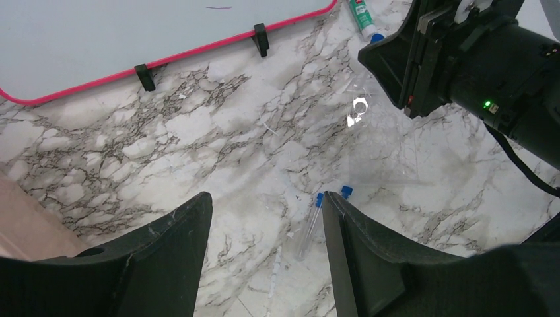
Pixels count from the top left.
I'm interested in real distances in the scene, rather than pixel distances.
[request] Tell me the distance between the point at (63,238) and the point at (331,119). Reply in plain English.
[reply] Roughly 34.1 cm.
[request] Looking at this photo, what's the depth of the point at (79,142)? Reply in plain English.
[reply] The depth is 34.8 cm.
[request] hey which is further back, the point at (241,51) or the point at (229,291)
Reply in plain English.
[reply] Farther: the point at (241,51)
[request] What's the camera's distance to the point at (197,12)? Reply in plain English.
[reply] Approximately 33.0 cm.
